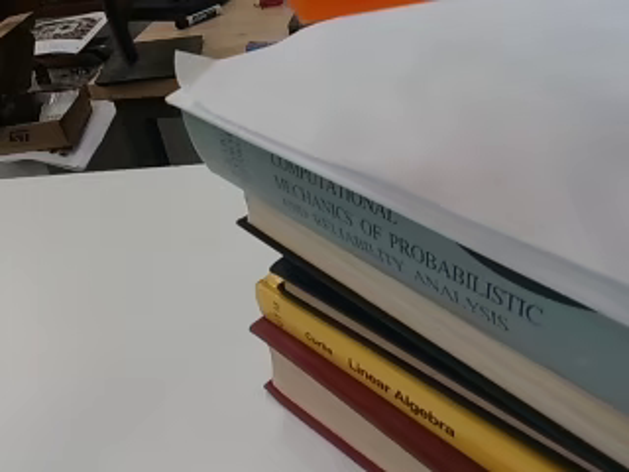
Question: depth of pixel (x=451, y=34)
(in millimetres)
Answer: About 225 millimetres.

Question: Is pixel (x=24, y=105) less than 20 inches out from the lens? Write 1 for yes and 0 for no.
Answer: 0

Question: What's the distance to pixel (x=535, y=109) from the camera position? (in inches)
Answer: About 6.6 inches.

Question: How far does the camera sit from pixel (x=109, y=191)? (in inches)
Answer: About 19.9 inches.

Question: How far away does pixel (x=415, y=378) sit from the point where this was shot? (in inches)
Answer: About 9.3 inches.

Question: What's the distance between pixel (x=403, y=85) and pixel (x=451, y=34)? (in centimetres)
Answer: About 4.5 centimetres.

